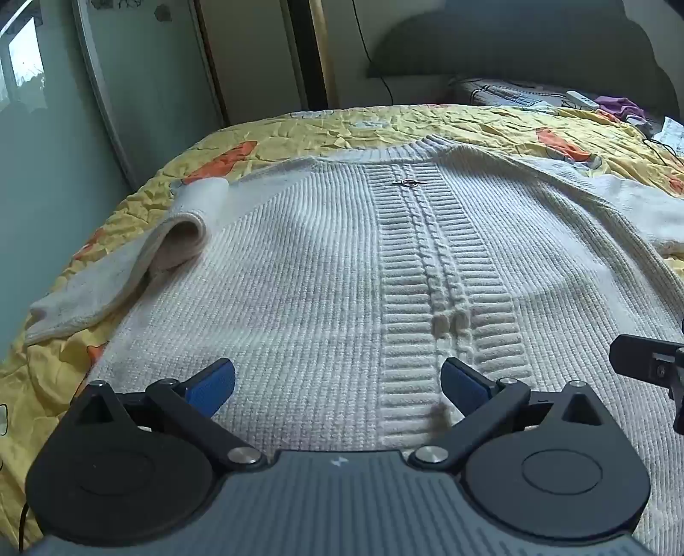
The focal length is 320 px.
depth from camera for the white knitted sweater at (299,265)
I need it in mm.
251 mm
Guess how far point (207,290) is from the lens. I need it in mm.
245 mm
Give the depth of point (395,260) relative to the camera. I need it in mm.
244 mm
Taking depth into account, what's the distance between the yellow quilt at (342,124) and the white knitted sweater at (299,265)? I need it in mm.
466 mm
